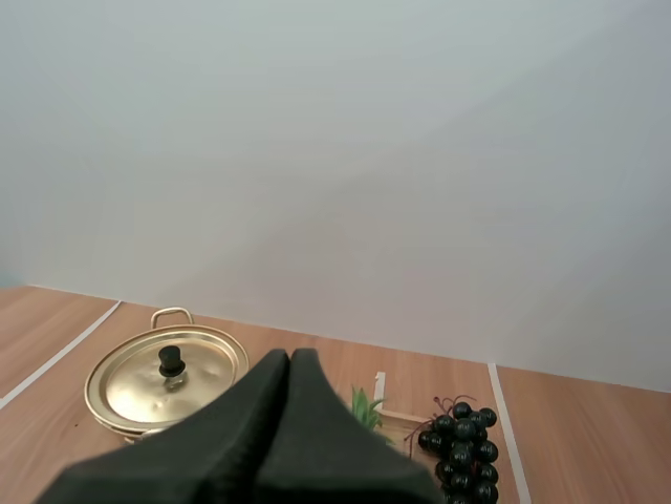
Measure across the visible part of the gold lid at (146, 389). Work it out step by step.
Physical size: about 16.5 cm
Edges: (106, 425), (216, 329)
Apparent size = sqrt((216 - 106)^2 + (425 - 329)^2) = 146 px
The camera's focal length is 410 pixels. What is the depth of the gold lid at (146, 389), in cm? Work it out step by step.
Depth = focal length * physical size / apparent size = 410 * 16.5 / 146 = 46.3 cm
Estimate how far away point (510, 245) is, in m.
0.530
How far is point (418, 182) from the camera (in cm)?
51.4
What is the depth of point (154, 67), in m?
0.505
